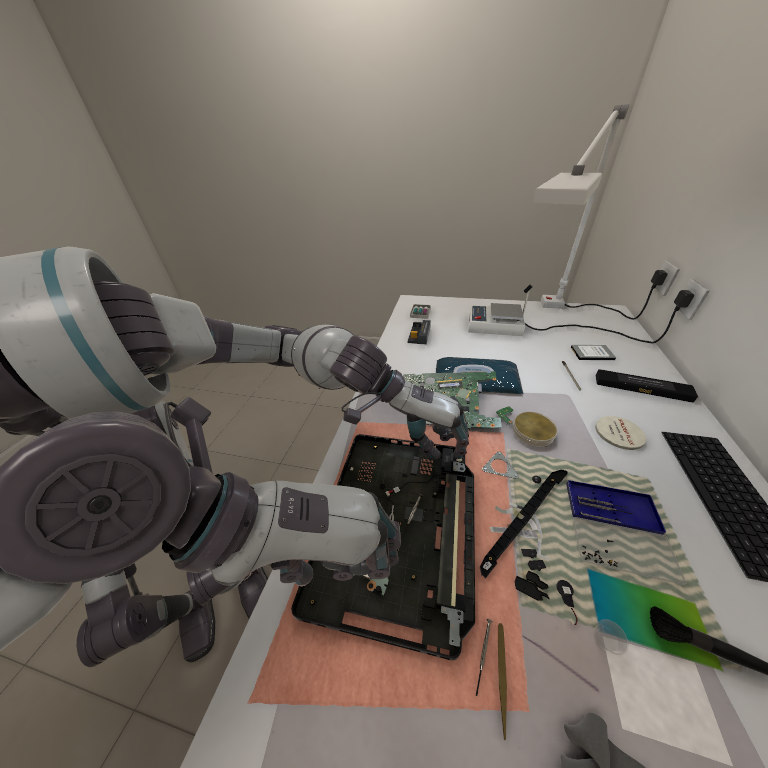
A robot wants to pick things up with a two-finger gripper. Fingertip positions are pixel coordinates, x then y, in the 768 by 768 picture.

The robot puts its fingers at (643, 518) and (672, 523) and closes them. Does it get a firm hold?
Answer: Yes

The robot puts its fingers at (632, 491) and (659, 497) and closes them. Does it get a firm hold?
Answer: No

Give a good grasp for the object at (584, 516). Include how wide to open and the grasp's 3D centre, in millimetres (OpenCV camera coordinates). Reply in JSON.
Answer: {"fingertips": [[615, 549], [620, 585]], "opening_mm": 57, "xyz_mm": [367, 287, 487]}

